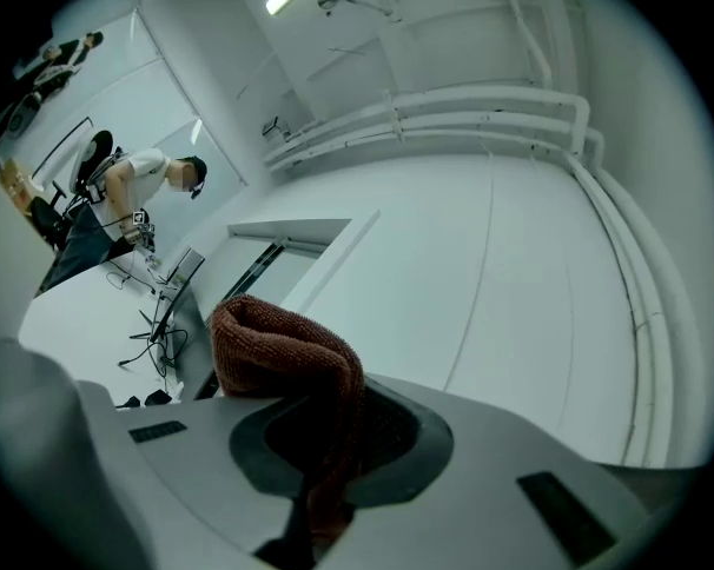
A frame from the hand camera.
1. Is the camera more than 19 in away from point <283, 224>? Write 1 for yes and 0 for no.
1
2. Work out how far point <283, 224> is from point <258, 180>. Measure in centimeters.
176.4 cm
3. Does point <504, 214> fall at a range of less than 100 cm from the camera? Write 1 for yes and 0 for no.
1
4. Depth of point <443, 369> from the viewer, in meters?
0.345 m
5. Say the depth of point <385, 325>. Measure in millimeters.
458 mm
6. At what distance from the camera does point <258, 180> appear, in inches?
87.1 in
